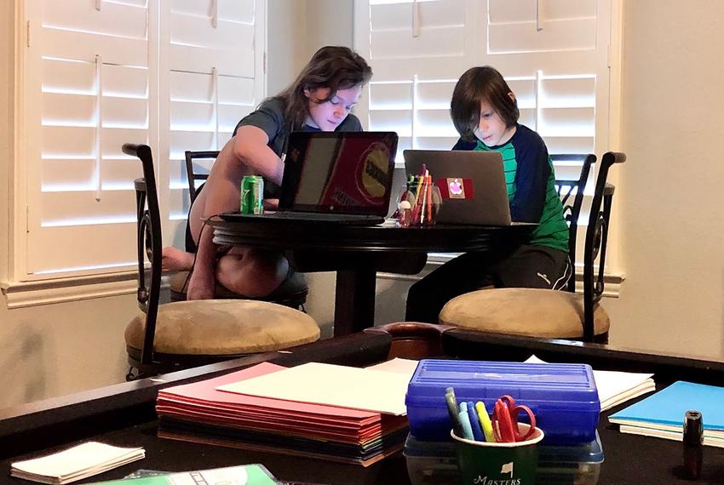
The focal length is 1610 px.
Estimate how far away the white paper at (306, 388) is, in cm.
288.6
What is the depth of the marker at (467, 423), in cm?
207.1
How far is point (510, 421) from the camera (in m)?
2.103
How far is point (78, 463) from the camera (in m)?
2.422
